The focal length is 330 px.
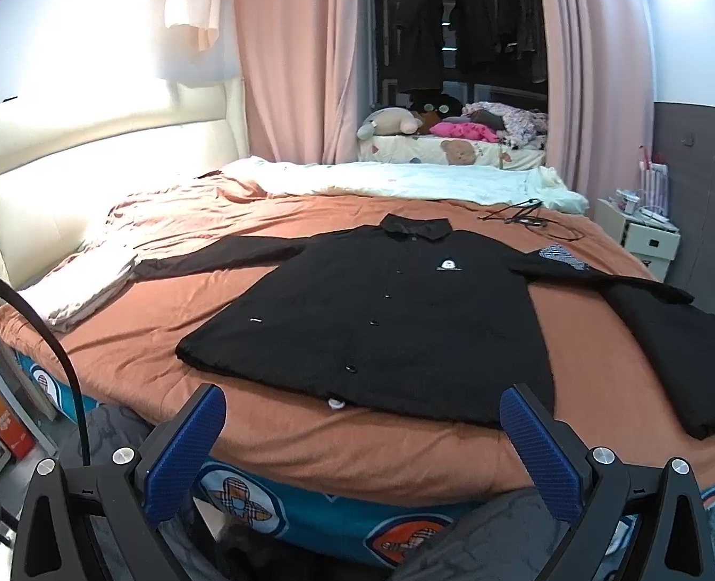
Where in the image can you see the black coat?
[383, 317]

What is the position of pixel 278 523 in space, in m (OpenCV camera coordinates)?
(-0.123, 0.356, 0.407)

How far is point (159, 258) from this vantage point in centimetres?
77.8

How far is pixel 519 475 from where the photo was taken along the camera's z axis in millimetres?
273

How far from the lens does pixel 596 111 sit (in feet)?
4.960

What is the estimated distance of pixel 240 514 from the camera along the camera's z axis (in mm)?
420

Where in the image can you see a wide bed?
(271, 434)

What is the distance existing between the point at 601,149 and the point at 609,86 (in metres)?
0.465

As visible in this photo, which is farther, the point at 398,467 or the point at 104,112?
the point at 104,112

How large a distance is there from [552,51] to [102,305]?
2.480 m

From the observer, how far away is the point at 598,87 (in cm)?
142.6

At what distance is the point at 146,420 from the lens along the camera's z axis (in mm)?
352

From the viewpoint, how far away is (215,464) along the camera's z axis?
397mm

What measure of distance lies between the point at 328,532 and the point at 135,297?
58.5cm

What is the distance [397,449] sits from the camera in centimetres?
30.5

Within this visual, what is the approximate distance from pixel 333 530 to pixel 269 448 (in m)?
0.200

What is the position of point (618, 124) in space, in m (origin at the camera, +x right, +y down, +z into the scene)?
(1.729, -1.120, 1.487)

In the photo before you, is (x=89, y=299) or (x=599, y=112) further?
(x=599, y=112)

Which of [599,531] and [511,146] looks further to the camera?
[511,146]
